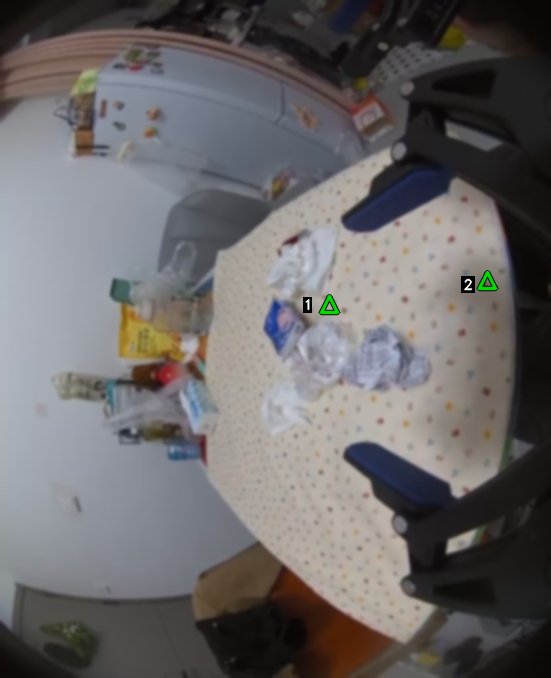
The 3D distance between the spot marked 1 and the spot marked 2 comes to 21 cm.
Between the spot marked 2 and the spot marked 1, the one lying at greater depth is the spot marked 1.
